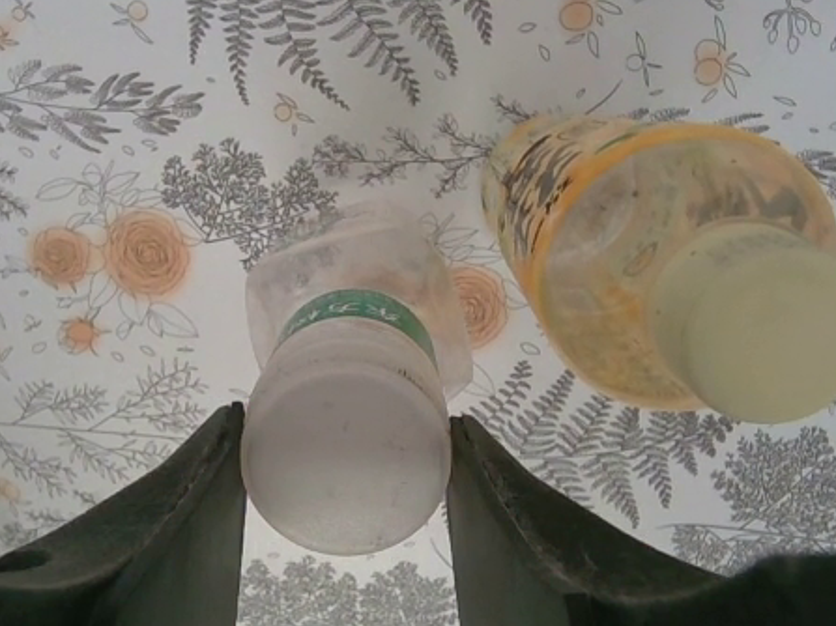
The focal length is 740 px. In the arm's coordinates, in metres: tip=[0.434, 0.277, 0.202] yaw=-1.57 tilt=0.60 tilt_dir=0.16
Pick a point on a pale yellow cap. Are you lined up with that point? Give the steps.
Pale yellow cap: at (762, 322)
Spot straight below the gripper: (350, 426)
Error right in the image ≈ 0.066 m
Error up in the image ≈ 0.030 m
Image right, in the arm's axes = (cos(yaw), sin(yaw)) = (cos(-1.57), sin(-1.57)) = (0.001, -1.000)
Image up, in the arm's axes = (-sin(yaw), cos(yaw)) = (1.000, 0.001)
Move = error right * image right + error up * image up = 0.066 * (0.001, -1.000) + 0.030 * (1.000, 0.001) = (0.030, -0.066) m
New position = tip + move = (0.434, 0.277) + (0.030, -0.066) = (0.464, 0.211) m
Length of the move = sqrt(0.030^2 + (-0.066)^2) = 0.072 m
Lined up (within 0.02 m)? 0.072 >= 0.02, so no
